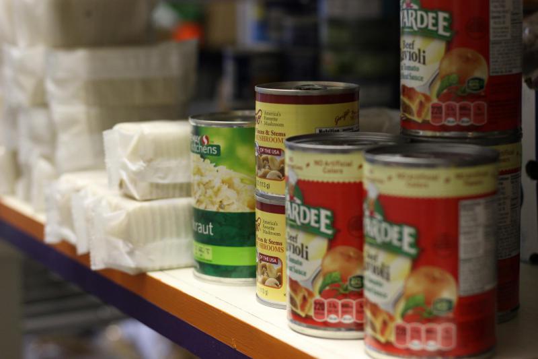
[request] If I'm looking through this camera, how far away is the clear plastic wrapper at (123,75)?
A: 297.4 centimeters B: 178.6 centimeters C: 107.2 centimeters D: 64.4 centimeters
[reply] C
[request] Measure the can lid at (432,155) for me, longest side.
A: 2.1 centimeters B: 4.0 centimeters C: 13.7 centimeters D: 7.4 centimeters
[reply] D
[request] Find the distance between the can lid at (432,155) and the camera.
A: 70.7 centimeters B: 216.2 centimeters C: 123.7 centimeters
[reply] A
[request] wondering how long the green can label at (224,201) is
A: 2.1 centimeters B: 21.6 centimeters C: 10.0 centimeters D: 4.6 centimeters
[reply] C
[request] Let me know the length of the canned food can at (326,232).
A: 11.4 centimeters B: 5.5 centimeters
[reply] A
